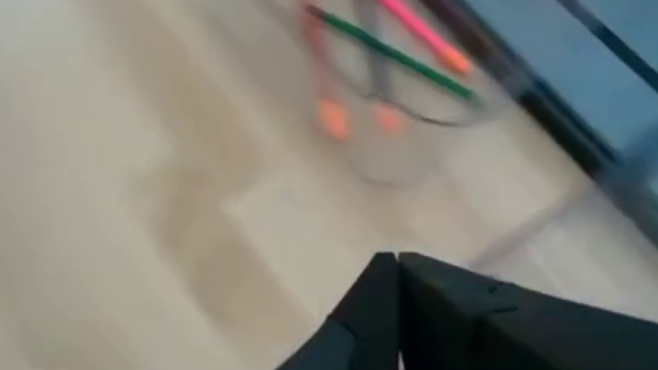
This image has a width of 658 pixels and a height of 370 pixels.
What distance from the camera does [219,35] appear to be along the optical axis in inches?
15.45

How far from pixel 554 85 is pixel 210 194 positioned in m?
0.29

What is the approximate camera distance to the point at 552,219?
37.5 centimetres

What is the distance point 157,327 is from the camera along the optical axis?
0.30 m

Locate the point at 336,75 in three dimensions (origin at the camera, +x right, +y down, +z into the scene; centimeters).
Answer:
(0.6, -8.4, 39.4)

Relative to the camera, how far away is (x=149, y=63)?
14.64 inches

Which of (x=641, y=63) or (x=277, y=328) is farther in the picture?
(x=641, y=63)

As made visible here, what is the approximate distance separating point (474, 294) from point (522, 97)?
0.37 meters

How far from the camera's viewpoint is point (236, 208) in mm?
339

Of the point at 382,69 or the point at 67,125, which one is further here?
the point at 382,69

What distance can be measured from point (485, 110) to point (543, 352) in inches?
14.82

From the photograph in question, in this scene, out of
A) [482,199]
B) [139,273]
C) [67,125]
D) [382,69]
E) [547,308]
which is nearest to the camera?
[547,308]

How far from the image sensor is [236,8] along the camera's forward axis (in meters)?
0.41

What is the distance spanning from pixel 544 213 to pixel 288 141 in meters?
0.20

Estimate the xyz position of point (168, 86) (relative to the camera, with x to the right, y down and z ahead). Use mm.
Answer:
(-113, -69, 367)

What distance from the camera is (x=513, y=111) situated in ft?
1.34

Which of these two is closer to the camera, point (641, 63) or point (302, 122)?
point (302, 122)

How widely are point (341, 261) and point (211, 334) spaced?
3.65 inches

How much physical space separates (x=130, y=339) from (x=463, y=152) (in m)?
0.26

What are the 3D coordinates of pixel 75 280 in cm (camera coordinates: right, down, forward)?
(-14.9, 5.6, 30.4)

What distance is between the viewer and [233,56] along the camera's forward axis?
1.267 ft

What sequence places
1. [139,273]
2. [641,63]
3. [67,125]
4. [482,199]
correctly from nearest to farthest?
[139,273] < [67,125] < [482,199] < [641,63]

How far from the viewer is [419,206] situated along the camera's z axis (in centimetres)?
36.2
